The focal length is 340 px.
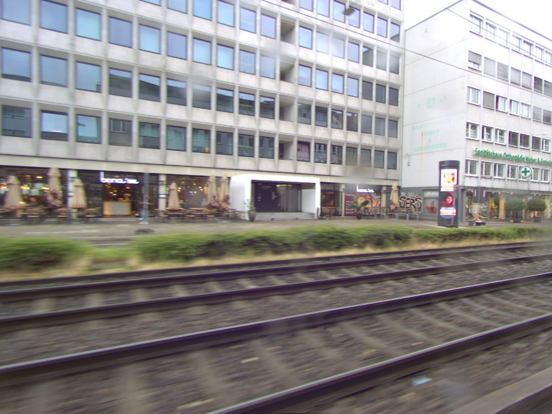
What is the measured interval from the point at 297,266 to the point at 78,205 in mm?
16277

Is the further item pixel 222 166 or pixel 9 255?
pixel 222 166

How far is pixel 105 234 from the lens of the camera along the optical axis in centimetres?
1432

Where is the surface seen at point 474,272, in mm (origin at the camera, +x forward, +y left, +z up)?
(7916, -4789, -1507)

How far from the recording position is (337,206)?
3251cm

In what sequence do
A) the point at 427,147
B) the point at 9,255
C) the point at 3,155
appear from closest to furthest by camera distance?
1. the point at 9,255
2. the point at 3,155
3. the point at 427,147

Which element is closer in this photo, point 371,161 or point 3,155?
point 3,155

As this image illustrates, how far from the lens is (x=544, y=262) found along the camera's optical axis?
921 cm

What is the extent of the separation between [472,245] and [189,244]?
10294mm

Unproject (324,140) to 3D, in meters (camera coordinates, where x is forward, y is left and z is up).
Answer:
(32.11, -4.61, 6.05)

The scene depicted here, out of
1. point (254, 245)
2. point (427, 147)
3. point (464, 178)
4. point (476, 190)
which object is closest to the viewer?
point (254, 245)

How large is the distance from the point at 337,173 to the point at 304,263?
25.0m

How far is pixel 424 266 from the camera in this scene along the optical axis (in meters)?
7.79

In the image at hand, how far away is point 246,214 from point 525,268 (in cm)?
1886

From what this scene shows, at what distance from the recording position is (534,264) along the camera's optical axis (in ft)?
29.7

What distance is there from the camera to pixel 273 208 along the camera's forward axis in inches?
1126

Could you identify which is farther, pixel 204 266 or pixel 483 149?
pixel 483 149

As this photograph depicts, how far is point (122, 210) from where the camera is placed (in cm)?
2653

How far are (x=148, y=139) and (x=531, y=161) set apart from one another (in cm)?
5358

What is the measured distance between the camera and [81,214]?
21.8m

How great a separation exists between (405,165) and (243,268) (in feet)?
107

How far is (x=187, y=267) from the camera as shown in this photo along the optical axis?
7.66m

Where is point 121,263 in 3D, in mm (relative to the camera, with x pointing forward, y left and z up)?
(7698, 3385, -1189)
